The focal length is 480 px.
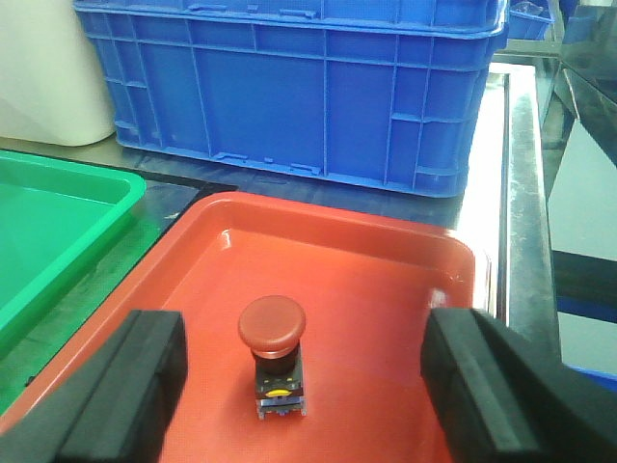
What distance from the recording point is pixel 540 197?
1.442 ft

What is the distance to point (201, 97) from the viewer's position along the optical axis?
502mm

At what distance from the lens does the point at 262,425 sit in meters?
0.295

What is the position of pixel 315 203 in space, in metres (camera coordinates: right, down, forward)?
(0.009, -0.014, 0.485)

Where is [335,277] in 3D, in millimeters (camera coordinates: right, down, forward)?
(23, 50, 396)

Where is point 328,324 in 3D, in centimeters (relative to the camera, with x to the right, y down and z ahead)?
(1.6, 8.1, 35.7)

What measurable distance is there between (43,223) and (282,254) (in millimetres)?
243

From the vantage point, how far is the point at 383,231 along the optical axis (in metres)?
0.399

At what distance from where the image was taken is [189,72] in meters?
0.493

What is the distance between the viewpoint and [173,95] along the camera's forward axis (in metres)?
0.518

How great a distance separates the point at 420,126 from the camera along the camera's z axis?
439mm

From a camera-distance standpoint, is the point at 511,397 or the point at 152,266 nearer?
the point at 511,397

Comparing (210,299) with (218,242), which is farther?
(218,242)

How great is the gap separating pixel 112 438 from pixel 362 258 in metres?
0.350

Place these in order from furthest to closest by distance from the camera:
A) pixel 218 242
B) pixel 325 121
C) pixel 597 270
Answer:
pixel 597 270, pixel 325 121, pixel 218 242

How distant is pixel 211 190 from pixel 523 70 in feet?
1.622

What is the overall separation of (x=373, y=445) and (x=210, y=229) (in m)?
0.233

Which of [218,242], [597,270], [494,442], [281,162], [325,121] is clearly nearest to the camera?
[494,442]

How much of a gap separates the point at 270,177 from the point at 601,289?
65.6 centimetres

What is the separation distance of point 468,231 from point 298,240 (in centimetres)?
15.6

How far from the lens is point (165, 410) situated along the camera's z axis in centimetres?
9.5

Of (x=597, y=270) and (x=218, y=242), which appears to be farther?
(x=597, y=270)

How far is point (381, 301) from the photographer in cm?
37.3
